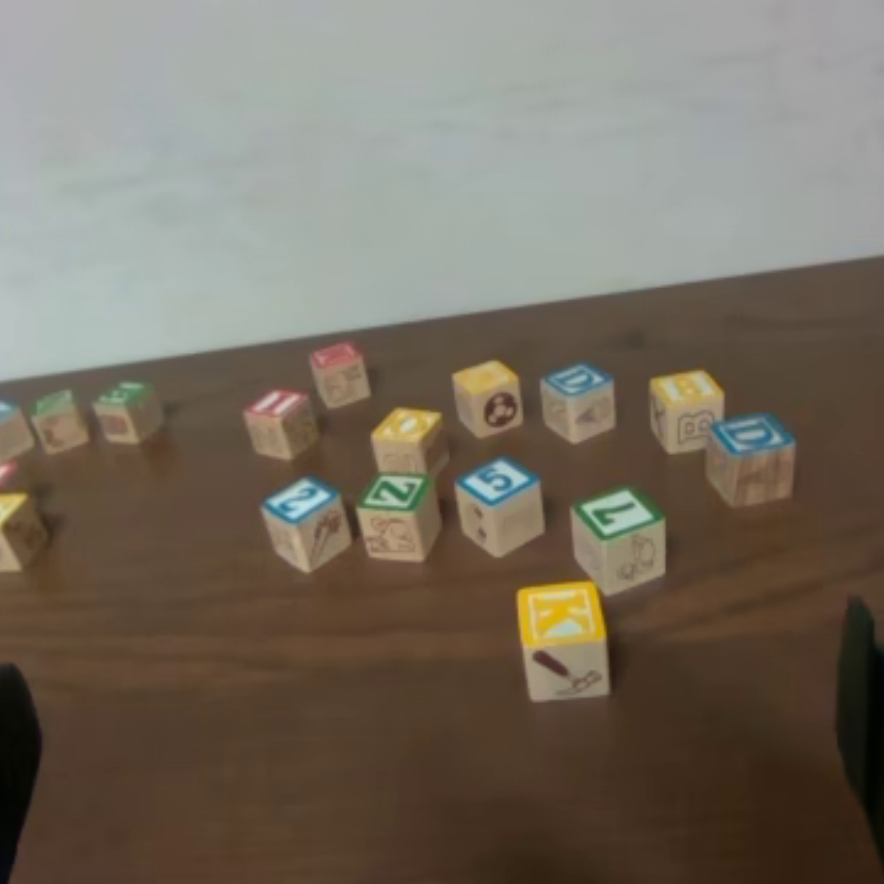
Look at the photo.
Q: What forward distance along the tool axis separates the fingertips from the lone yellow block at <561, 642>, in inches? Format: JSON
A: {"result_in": 6.2}
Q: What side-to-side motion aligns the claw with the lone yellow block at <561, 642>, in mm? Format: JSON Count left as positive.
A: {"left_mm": -49}
